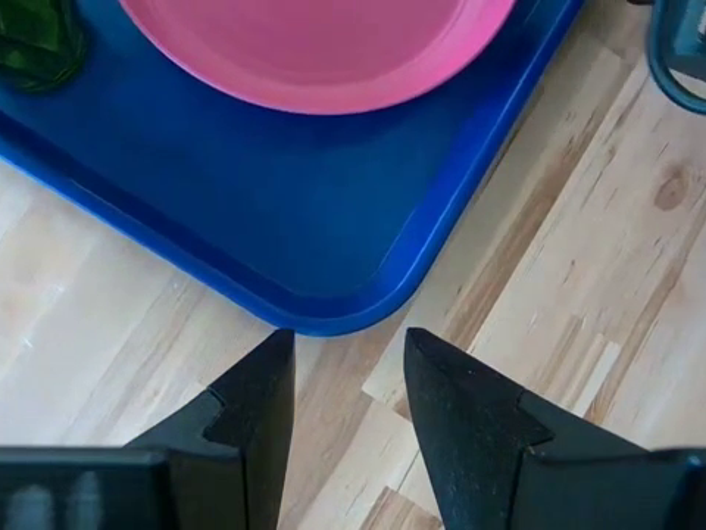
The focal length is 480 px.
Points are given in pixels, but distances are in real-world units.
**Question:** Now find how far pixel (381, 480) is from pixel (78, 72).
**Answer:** 30.5 cm

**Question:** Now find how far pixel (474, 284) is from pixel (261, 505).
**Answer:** 25.9 cm

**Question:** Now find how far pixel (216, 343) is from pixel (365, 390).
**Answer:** 9.4 cm

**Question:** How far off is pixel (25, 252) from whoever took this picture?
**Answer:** 25.9 cm

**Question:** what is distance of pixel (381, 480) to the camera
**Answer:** 29.0 cm

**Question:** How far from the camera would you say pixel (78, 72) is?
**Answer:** 26.9 cm

